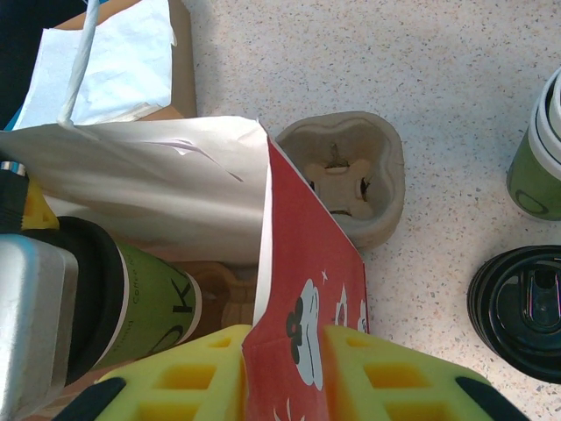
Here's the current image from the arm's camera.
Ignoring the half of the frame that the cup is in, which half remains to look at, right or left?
left
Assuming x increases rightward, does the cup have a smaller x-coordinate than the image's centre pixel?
no
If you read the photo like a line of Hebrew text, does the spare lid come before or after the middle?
before
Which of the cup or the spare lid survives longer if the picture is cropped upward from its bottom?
the cup
